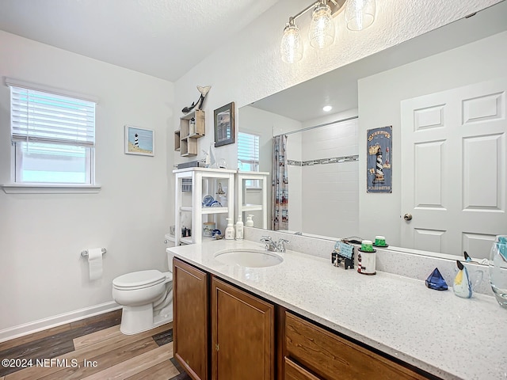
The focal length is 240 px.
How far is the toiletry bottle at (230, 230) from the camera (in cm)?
194.7
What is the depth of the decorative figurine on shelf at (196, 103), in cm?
242.4
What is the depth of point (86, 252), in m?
2.346
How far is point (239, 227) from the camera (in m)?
1.936
